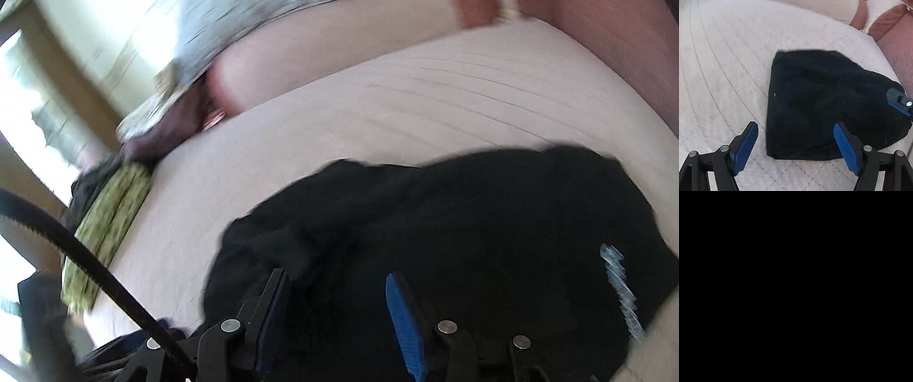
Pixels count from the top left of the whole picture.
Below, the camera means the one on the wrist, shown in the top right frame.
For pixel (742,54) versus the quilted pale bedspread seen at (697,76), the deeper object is pixel (742,54).
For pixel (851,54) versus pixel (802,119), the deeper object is pixel (851,54).
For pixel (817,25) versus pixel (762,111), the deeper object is pixel (817,25).
